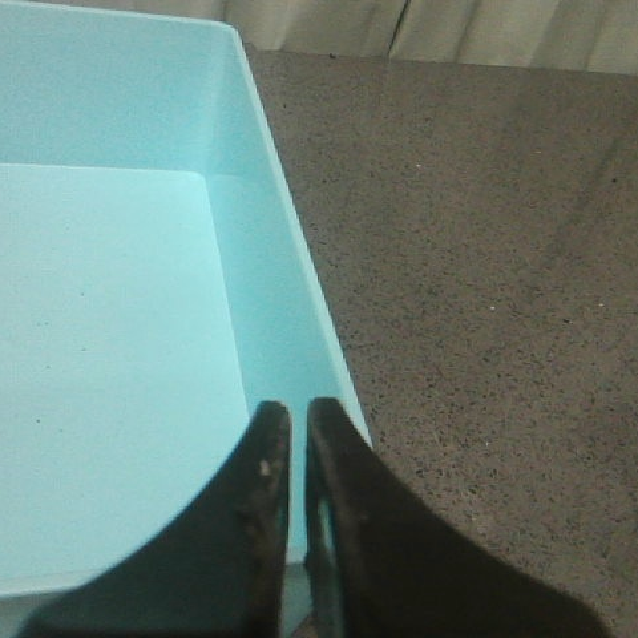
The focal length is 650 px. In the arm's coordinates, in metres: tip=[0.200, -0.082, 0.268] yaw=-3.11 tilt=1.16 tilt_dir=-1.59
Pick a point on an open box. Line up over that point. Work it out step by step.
Open box: at (271, 226)
Going straight down, the gripper lands: below the image
Error right in the image ≈ 0.001 m
Error up in the image ≈ 0.159 m
Image right, in the arm's axes = (cos(yaw), sin(yaw)) = (cos(-3.11), sin(-3.11)) = (-1.000, -0.032)
Image up, in the arm's axes = (-sin(yaw), cos(yaw)) = (0.032, -1.000)
Move = error right × image right + error up × image up = 0.001 × (-1.000, -0.032) + 0.159 × (0.032, -1.000) = (0.004, -0.159) m
New position = tip + move = (0.200, -0.082) + (0.004, -0.159) = (0.204, -0.241) m
Length of the move = √(0.004² + (-0.159)²) = 0.159 m
Already lined up (within 0.02 m)? 0.159 ≥ 0.02, so no
